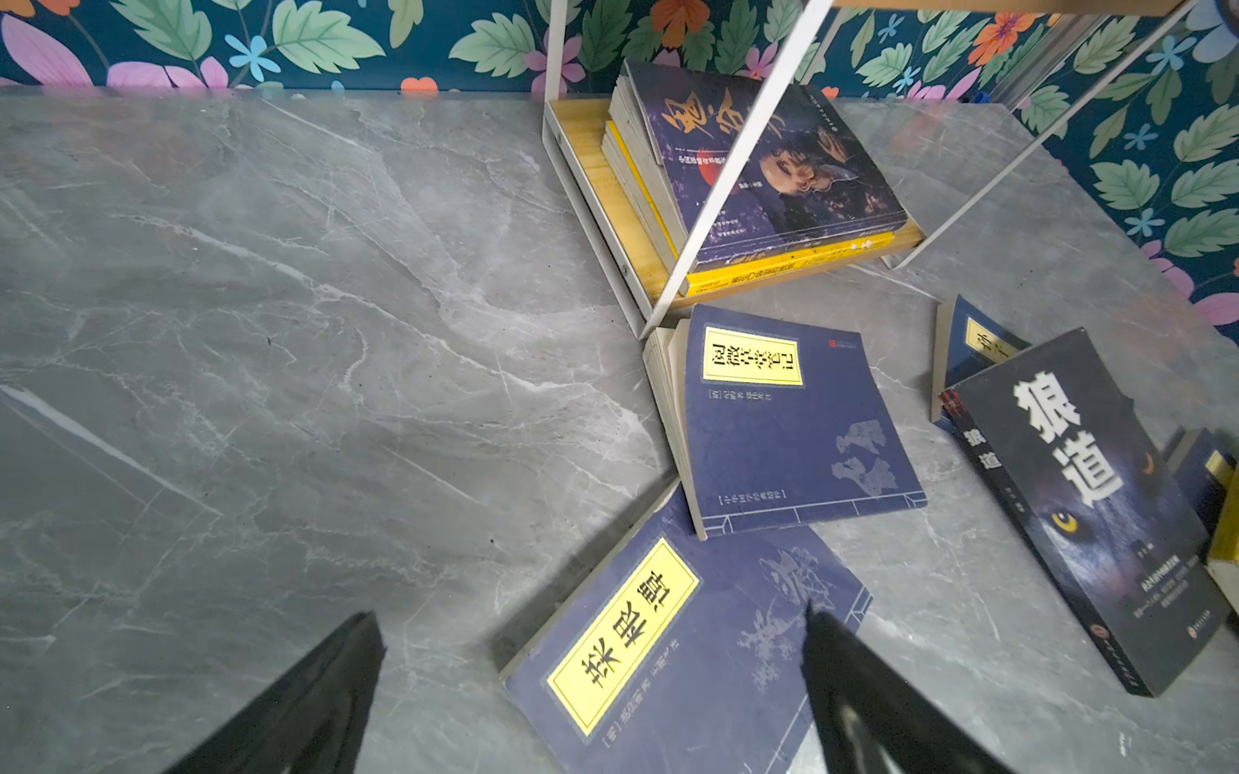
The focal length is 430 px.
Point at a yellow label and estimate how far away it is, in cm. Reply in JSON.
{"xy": [587, 681], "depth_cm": 20.6}
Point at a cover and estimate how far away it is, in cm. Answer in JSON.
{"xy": [797, 455], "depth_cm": 28.1}
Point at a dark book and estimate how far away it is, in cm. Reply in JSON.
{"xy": [1065, 455], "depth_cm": 32.4}
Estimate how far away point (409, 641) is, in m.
0.212
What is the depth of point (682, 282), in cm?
28.9
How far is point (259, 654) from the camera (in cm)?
19.8
